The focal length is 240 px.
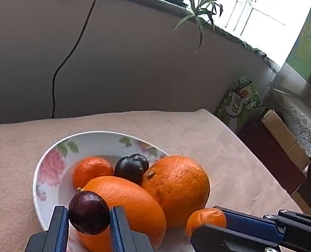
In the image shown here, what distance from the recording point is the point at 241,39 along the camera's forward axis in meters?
0.76

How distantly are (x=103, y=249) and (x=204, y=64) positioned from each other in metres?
0.65

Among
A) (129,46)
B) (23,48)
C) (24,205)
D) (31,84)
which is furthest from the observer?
(129,46)

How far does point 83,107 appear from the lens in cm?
51.1

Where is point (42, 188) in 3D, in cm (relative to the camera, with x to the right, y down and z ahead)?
(-9.3, 5.2, 18.1)

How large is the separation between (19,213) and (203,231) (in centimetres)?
15.5

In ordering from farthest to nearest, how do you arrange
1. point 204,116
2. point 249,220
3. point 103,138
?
point 204,116, point 103,138, point 249,220

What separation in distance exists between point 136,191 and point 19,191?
4.52 inches

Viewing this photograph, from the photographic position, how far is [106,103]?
1.810ft

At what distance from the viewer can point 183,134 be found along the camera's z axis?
424mm

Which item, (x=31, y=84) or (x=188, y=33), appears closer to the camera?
(x=31, y=84)

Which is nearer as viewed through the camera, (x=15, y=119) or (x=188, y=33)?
(x=15, y=119)

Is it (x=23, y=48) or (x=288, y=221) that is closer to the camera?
(x=288, y=221)

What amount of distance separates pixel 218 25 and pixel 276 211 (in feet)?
1.72

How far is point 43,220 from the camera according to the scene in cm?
15.4

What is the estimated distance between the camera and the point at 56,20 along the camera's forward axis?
357mm

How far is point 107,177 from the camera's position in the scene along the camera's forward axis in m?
0.18

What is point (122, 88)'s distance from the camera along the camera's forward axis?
55.7 centimetres

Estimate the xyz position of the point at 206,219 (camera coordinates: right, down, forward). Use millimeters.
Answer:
(33, 55, 139)

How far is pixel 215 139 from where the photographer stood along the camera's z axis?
465 mm

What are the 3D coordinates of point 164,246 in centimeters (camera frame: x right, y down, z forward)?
(1.4, 11.1, 21.0)

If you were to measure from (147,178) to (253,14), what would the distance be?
222.8 centimetres

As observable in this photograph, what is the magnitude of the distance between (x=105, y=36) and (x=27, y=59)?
15.7 centimetres
